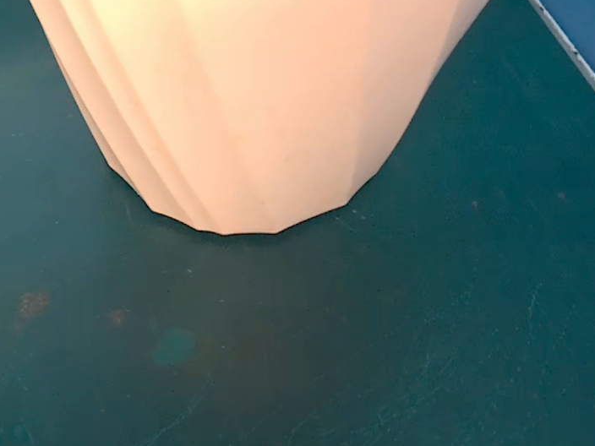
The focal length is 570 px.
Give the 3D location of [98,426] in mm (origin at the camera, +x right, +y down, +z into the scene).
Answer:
(-82, 78, 216)

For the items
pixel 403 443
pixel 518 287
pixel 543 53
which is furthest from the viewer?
pixel 543 53

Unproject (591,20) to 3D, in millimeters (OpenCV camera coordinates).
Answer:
(171, -115, 419)

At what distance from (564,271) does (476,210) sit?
4.2 centimetres

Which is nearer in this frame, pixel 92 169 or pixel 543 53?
pixel 92 169

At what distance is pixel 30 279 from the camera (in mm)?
245

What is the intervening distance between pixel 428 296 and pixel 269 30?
0.15m

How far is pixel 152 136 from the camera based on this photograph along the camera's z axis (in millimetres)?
200

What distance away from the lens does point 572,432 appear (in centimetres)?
24.5

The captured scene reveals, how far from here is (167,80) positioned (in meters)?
0.17

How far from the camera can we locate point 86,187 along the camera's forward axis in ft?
0.90

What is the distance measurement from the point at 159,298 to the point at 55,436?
72 mm

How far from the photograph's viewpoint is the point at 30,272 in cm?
24.6

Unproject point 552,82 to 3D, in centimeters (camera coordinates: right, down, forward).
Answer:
(12.3, -6.6, 34.2)

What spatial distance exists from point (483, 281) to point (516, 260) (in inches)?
0.73

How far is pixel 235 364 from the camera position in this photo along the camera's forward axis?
0.24 meters

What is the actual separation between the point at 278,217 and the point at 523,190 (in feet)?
0.39

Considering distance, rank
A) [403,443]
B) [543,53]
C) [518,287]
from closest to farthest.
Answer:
[403,443], [518,287], [543,53]

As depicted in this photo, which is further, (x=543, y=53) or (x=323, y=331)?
(x=543, y=53)

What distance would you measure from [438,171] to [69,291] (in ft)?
0.61

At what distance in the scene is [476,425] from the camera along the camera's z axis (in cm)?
24.1

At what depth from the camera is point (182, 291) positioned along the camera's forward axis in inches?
9.93
